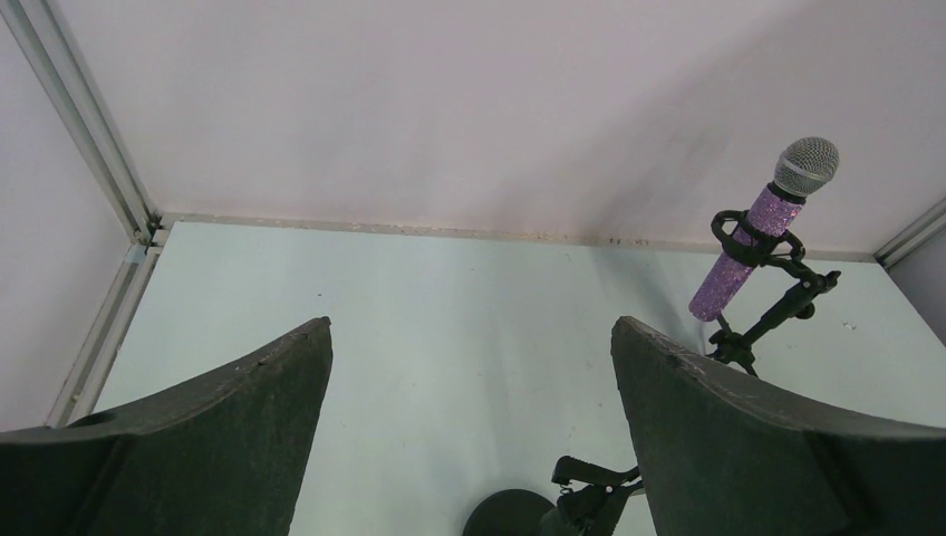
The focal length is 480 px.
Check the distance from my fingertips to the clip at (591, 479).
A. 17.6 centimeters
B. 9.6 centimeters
A.
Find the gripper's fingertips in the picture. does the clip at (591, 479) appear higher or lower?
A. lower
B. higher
A.
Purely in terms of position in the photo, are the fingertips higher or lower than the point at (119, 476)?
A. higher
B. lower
A.
